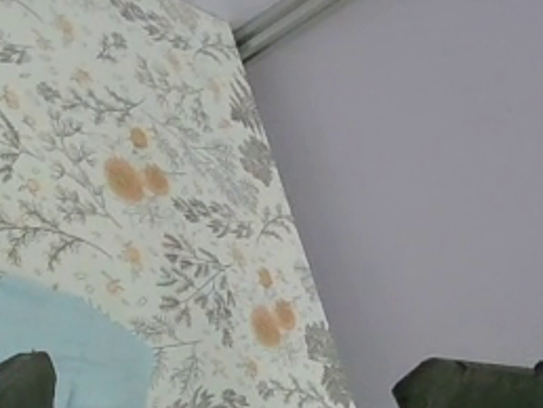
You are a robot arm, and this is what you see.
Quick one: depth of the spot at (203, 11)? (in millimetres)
902
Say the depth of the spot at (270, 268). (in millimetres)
777
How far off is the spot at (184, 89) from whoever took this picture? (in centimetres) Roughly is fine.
80
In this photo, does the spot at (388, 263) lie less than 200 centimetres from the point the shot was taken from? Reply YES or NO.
YES.
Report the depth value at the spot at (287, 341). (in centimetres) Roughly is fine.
74
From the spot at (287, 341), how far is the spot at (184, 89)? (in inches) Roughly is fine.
10
